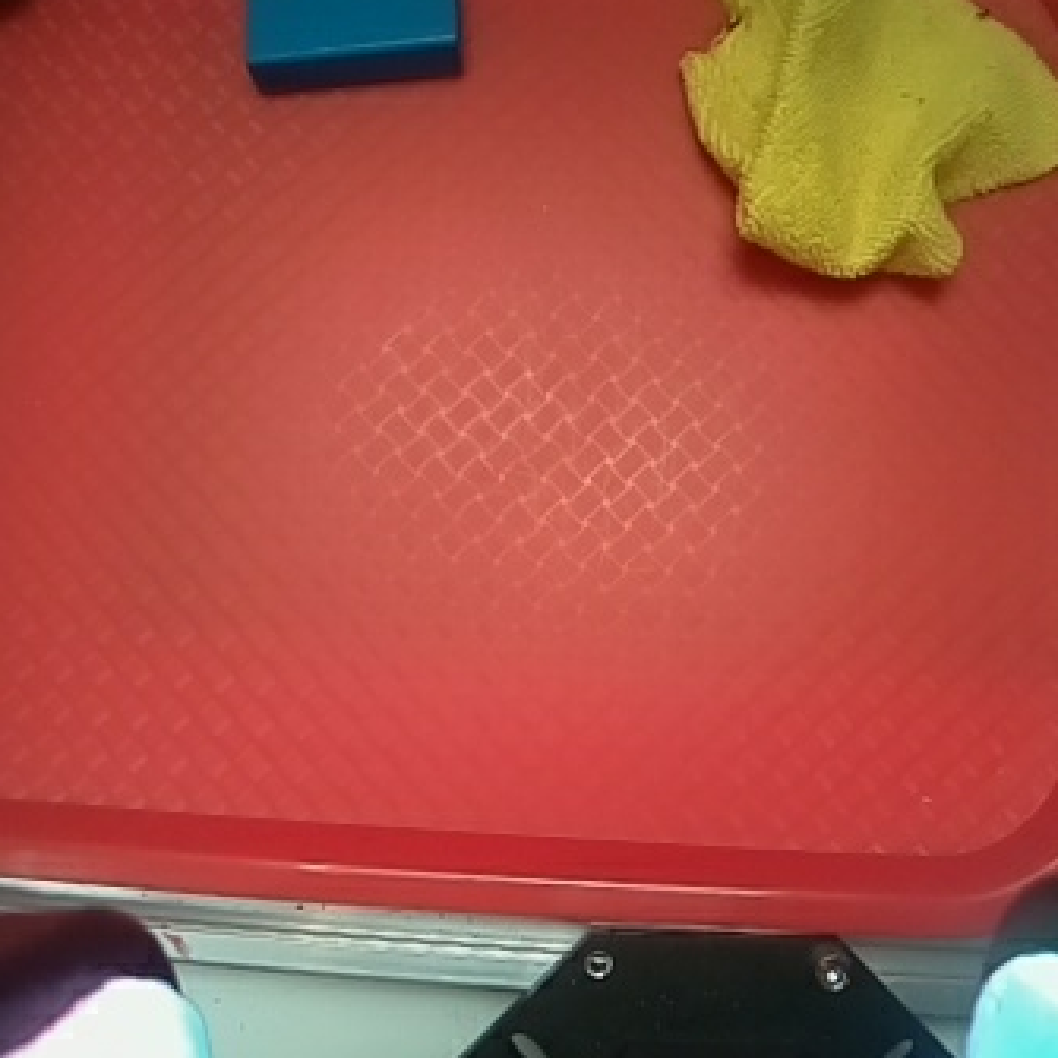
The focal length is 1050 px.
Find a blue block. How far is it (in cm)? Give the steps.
Position in the image: (345, 23)
Opposite edges: (248, 36), (459, 16)
Apparent size = sqrt((459 - 248)**2 + (36 - 16)**2) = 212 px
Real size ~ 6.1 cm
Depth = focal length * real size / apparent size = 1050 * 6.1 / 212 = 30.2 cm
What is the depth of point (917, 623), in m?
0.281
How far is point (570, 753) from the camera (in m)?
0.281
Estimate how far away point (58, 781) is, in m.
0.285
